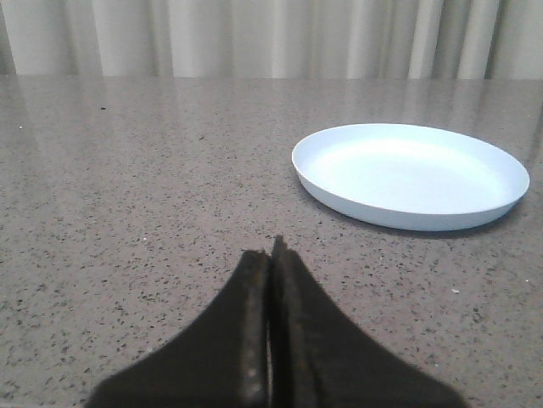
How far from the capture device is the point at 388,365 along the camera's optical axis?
0.219 feet

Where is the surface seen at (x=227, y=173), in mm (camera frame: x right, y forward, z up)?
(-39, 368, 10)

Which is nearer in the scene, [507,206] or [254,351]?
[254,351]

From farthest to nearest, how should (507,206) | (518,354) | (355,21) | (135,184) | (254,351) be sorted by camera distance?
(355,21) > (135,184) > (507,206) > (518,354) > (254,351)

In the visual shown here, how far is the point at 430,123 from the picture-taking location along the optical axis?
49.9cm

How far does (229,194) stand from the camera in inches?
13.08

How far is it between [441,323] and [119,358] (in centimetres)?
15.4

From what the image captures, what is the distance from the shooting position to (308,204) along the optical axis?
0.317 metres

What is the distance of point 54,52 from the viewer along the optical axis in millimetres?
744

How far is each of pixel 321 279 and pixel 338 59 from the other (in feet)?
1.876

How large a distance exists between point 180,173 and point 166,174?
0.038 feet

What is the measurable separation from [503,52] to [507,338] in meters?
0.676

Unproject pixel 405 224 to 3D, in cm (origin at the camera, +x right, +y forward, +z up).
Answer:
(8.9, 27.7, -2.6)

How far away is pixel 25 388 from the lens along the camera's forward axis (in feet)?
0.578

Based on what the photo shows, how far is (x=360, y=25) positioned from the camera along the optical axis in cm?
69.5

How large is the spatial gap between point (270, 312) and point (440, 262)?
0.178m

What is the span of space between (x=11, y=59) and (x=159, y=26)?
0.914 ft

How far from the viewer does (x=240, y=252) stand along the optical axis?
26.0cm

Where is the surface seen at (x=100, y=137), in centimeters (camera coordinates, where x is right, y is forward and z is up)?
(-18.7, 45.5, 5.2)

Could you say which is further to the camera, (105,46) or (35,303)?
(105,46)

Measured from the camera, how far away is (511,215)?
302mm

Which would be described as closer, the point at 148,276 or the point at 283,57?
the point at 148,276

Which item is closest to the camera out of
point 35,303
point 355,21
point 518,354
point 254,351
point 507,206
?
point 254,351
